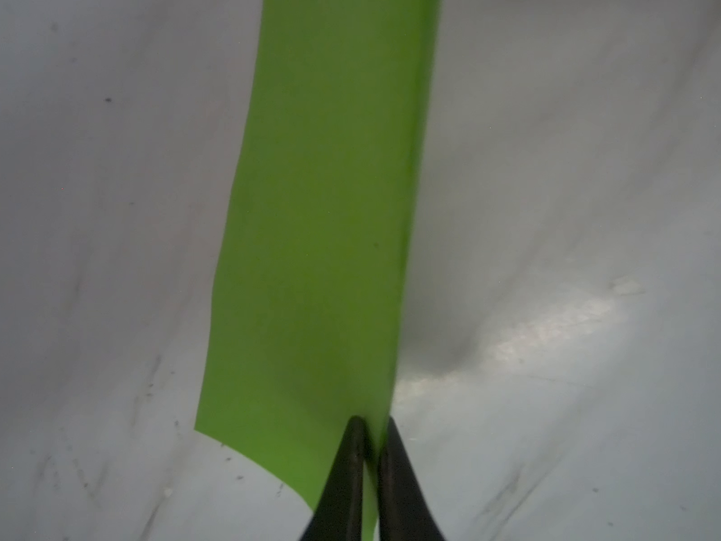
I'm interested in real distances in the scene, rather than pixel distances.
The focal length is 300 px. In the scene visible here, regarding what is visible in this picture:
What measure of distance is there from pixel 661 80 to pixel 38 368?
0.30 m

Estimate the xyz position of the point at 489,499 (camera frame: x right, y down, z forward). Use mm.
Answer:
(56, 93, 132)

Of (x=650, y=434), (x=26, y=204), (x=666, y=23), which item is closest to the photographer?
(x=666, y=23)

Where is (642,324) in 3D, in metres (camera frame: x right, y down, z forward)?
(0.103, 0.018, 0.107)

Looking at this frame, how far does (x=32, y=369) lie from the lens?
0.557 ft

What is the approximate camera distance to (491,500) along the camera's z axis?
0.13 m

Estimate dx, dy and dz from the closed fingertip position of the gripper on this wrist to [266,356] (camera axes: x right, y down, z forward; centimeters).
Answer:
(-4.5, -1.2, 4.5)

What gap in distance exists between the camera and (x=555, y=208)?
0.11 metres

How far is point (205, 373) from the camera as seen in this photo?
0.488ft

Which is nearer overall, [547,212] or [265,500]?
[547,212]

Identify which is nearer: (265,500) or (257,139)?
(257,139)

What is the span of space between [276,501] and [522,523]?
0.11m

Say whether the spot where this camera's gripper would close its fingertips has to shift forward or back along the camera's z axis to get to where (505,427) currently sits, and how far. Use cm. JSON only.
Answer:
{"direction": "forward", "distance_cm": 3.0}

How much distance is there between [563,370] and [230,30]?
0.18 metres

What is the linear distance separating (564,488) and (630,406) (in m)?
0.04

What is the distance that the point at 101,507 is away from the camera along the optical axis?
0.18 metres

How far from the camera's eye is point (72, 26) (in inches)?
5.05

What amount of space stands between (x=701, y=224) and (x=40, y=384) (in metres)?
0.30

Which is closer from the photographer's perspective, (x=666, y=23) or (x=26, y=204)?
(x=666, y=23)

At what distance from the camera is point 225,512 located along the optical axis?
6.39 inches

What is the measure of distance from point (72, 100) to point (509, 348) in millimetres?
209

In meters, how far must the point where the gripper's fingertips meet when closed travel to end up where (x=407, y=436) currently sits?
0.05

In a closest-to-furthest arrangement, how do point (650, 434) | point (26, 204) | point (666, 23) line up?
point (666, 23) < point (650, 434) < point (26, 204)

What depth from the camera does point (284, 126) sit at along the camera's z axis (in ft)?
0.39

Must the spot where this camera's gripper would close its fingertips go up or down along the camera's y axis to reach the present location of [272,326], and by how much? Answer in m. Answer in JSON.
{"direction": "up", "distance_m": 0.026}

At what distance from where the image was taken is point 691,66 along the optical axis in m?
0.09

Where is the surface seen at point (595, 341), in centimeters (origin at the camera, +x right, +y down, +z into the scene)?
(8.9, 2.5, 11.2)
